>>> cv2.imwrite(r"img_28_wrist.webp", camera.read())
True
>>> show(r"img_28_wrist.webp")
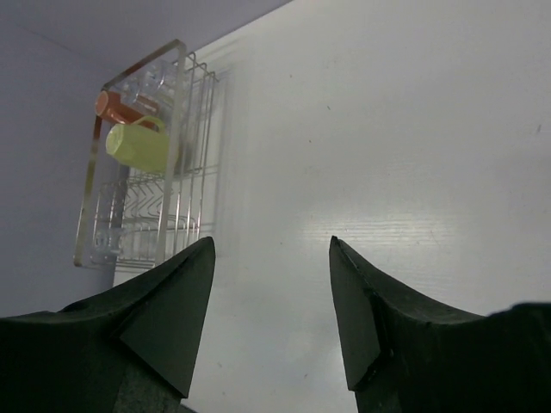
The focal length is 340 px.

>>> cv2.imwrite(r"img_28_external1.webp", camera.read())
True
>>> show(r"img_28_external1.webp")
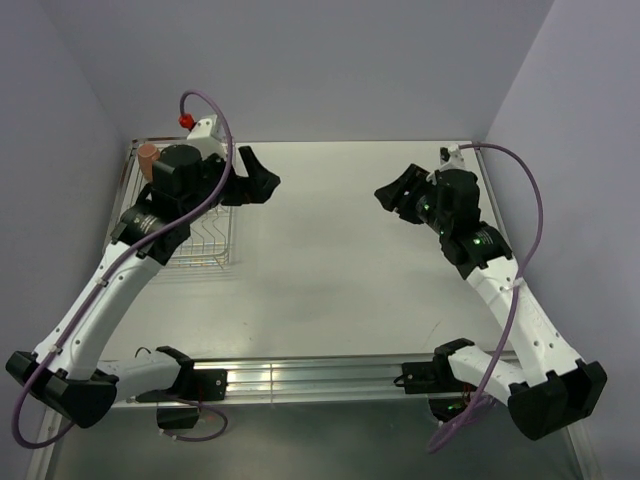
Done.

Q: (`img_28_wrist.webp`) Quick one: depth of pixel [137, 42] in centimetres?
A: In camera coordinates, pixel [137, 42] has a depth of 73.6 cm.
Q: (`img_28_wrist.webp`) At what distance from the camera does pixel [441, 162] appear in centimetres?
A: Pixel [441, 162] has a depth from the camera of 37.9 cm.
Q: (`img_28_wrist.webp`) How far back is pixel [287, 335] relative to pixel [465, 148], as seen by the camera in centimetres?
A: Pixel [287, 335] sits deeper in the scene than pixel [465, 148], by 10.0 cm.
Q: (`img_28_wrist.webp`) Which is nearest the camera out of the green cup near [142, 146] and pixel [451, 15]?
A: When the green cup near [142, 146] and pixel [451, 15] are compared by distance to the camera, the closer is pixel [451, 15].
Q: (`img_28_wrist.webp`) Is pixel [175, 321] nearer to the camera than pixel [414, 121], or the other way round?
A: Of pixel [414, 121] and pixel [175, 321], the lower depth value goes to pixel [175, 321].
